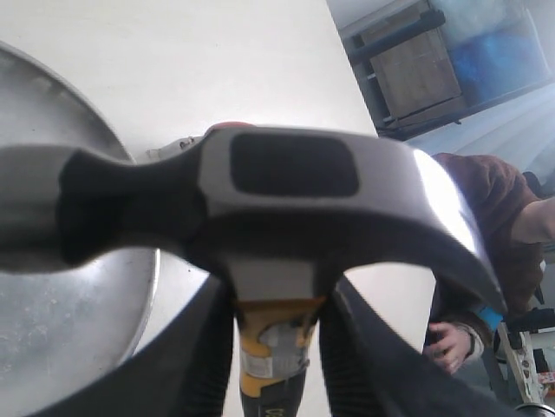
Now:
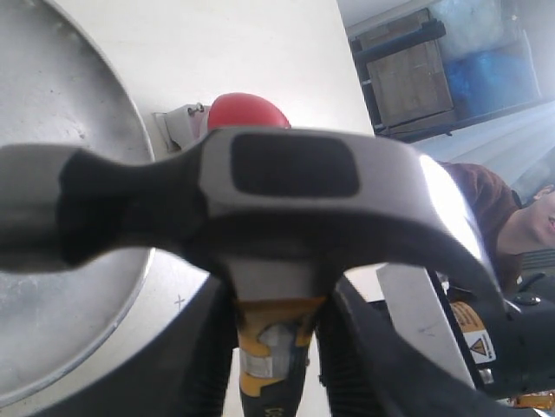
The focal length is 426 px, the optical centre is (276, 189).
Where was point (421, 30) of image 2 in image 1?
[420, 21]
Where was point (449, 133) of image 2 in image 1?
[458, 121]
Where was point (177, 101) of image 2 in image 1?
[169, 136]
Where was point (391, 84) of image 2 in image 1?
[397, 76]
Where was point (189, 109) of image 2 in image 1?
[181, 143]
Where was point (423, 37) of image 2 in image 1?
[423, 27]
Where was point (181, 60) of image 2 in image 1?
[172, 94]
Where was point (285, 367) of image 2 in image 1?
moved
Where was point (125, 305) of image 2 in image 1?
[131, 344]
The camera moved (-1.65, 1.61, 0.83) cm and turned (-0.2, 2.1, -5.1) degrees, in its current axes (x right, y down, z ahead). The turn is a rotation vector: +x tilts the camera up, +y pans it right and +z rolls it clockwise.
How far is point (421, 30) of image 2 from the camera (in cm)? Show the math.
In image 1: (420, 21)
Lens distortion: small
Without the rotation = (420, 21) rotated by (0.2, -2.1, 5.1) degrees = (417, 34)
Disparity in x = 417 - 421 = -4 px, too small to triangulate
Depth by eye: about 213.0 cm
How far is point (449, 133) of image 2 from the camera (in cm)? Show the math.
In image 1: (458, 121)
Lens distortion: small
Without the rotation = (458, 121) rotated by (0.2, -2.1, 5.1) degrees = (445, 136)
Disparity in x = 445 - 449 = -4 px, too small to triangulate
Depth by eye: about 218.0 cm
